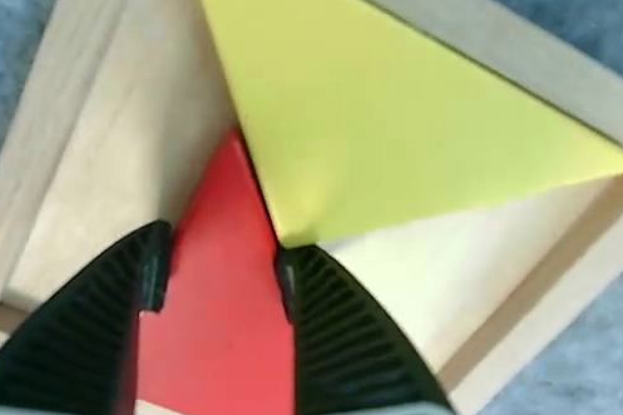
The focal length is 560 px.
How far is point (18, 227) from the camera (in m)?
0.117
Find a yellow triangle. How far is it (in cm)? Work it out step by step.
Location: (374, 129)
Endpoints: (280, 240), (403, 24)
Apparent size = √((403 - 280)² + (240 - 24)²) = 249 px
Real size ≈ 4.7 cm
Depth = focal length · real size / apparent size = 560 · 4.7 / 249 = 10.6 cm
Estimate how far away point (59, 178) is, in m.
0.115
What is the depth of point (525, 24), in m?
0.090
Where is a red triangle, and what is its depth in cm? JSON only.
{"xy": [223, 263], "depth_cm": 11.5}
